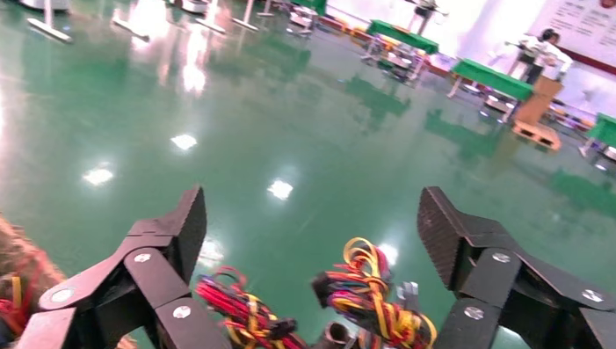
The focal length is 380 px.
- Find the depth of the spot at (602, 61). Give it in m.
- 5.247 metres
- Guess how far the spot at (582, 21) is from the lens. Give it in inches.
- 203.7 inches
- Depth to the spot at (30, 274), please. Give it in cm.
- 36.2 centimetres
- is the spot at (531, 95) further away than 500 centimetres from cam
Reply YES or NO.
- NO
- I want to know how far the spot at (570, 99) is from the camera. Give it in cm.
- 534.2 centimetres
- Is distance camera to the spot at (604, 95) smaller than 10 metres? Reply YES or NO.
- YES
